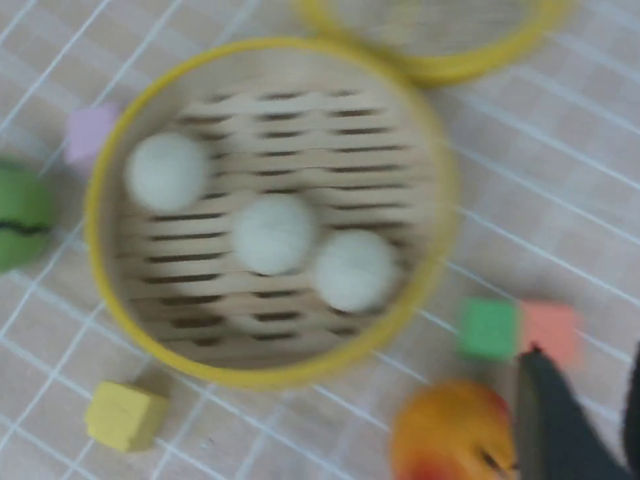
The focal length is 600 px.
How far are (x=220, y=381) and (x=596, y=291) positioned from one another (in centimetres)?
26.2

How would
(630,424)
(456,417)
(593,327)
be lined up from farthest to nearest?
(593,327)
(456,417)
(630,424)

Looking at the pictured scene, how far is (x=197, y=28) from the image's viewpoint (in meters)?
0.448

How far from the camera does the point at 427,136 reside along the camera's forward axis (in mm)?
389

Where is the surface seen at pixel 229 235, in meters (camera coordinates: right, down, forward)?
(-0.060, -0.003, 0.406)

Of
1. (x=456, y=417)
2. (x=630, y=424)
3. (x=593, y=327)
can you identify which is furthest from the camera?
(x=593, y=327)

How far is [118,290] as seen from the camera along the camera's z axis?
1.242 ft

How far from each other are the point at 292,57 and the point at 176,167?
0.369 feet

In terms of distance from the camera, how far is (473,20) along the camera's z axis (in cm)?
44.1

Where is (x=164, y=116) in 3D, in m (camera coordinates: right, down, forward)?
(-0.106, -0.084, 0.418)

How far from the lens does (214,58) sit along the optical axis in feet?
1.367

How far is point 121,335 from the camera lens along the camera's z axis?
42.5cm

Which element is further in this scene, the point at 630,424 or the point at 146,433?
the point at 146,433

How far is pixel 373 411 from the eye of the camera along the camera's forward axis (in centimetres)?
40.7

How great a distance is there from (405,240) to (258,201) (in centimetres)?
9.8

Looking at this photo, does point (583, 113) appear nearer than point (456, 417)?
No

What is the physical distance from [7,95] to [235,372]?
275 millimetres

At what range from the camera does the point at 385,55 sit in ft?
1.413

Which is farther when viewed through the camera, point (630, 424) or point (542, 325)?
point (542, 325)

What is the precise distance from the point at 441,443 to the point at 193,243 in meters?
0.202

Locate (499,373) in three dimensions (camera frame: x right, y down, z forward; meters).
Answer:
(0.122, 0.091, 0.407)

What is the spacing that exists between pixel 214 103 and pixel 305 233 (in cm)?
12.1

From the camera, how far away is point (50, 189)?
0.437 meters
